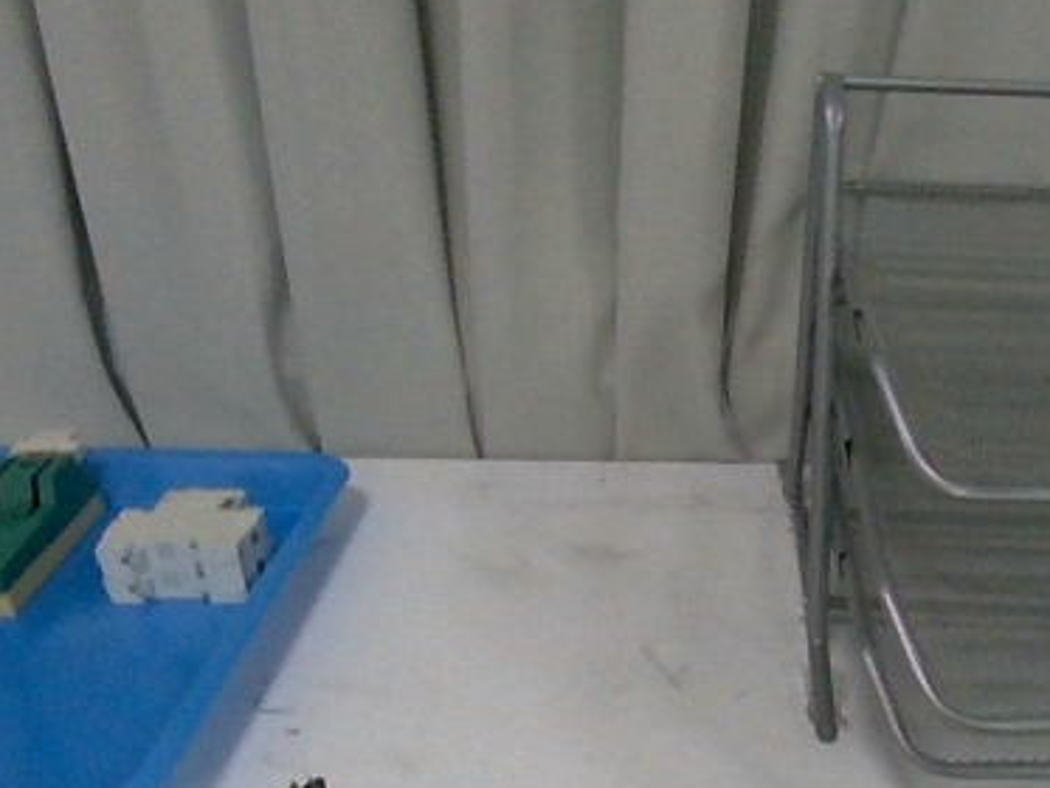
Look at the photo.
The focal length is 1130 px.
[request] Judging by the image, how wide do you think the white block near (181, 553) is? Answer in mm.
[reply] Approximately 87 millimetres
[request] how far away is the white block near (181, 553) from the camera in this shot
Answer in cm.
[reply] Approximately 58.8 centimetres
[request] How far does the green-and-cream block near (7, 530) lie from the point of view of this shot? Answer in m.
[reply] Approximately 0.607 metres
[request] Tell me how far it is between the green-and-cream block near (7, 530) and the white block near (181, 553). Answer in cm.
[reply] Approximately 10.7 centimetres
